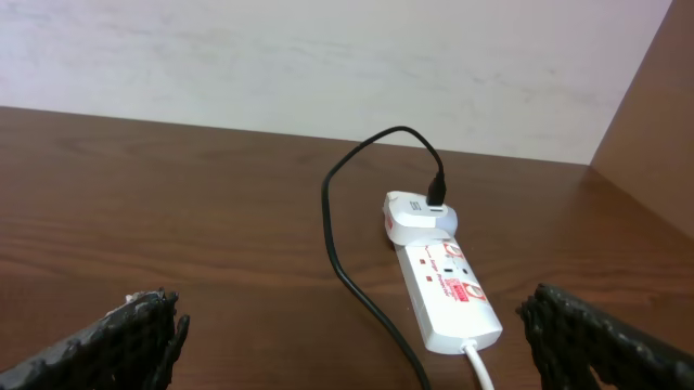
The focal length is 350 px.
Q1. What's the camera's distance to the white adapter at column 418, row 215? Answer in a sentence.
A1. The camera is 33.7 centimetres from the white adapter at column 418, row 215.

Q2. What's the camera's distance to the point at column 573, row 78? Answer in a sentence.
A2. The camera is 58.4 centimetres from the point at column 573, row 78.

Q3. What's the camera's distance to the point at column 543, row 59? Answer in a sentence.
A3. The camera is 56.6 centimetres from the point at column 543, row 59.

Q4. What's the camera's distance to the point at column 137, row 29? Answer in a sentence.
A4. The camera is 51.4 centimetres from the point at column 137, row 29.

